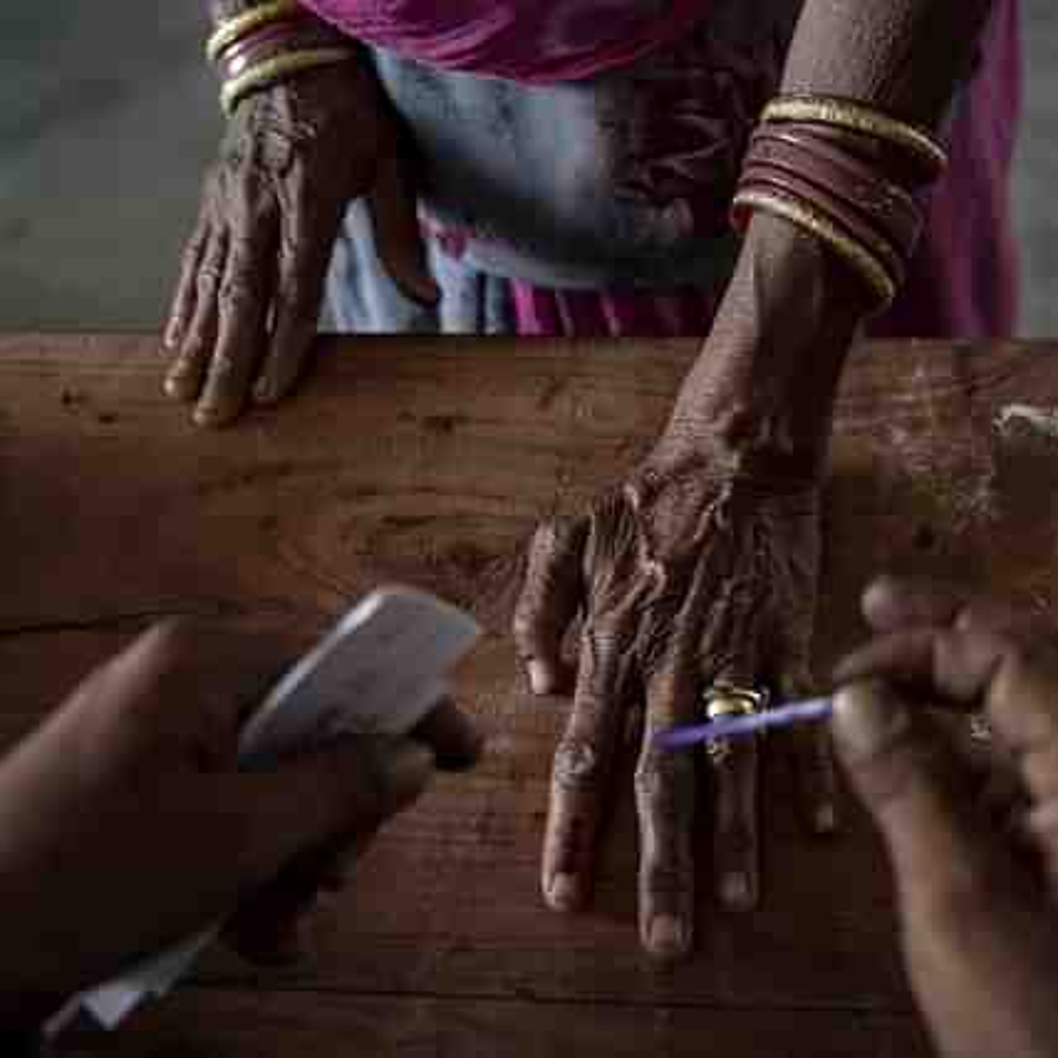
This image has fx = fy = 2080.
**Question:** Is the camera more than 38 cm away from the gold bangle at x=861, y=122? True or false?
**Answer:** True

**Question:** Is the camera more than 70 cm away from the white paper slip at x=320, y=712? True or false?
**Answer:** False

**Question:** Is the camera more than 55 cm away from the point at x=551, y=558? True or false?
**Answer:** True

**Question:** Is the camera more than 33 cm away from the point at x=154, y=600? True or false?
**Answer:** True

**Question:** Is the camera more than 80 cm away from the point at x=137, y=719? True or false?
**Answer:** False

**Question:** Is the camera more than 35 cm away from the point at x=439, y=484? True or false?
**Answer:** True

